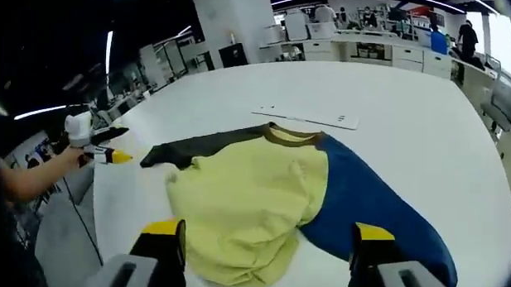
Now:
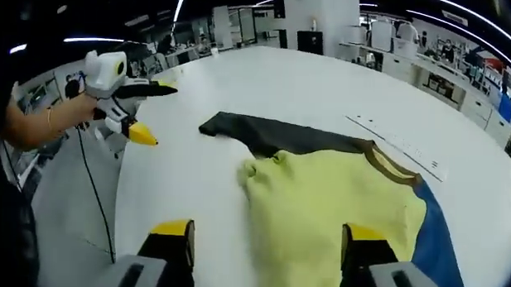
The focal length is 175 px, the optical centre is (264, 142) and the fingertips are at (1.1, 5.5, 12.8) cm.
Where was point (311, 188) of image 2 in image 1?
[219, 176]
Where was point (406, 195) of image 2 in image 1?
[305, 153]
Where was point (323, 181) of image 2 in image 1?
[228, 168]
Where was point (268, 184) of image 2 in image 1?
[186, 186]
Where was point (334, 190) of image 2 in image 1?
[237, 172]
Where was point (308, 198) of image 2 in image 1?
[217, 184]
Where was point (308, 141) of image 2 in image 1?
[216, 143]
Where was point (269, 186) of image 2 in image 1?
[186, 187]
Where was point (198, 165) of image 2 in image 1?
[143, 191]
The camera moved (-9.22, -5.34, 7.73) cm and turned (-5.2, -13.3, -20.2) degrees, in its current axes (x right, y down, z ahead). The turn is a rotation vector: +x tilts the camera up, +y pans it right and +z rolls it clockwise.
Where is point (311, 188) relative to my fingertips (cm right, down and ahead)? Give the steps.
In image 1: (219, 176)
Lens distortion: too large to triangulate
Depth ≈ 24.8 cm
Right of the camera ≈ 7.0 cm
Down from the camera ≈ 6.9 cm
From the fingertips = (right, down, depth) - fingertips = (7.0, 6.9, 24.8) - (1.1, 5.5, 12.8) = (5.9, 1.4, 12.0) cm
Would closing now pinch that exact spot? no
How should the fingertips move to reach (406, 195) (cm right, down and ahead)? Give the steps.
In image 1: (305, 153)
Lens distortion: too large to triangulate
Depth ≈ 18.9 cm
Right of the camera ≈ 21.1 cm
Down from the camera ≈ 8.0 cm
From the fingertips = (right, down, depth) - fingertips = (21.1, 8.0, 18.9) - (1.1, 5.5, 12.8) = (20.0, 2.5, 6.1) cm
Would closing now pinch that exact spot? no
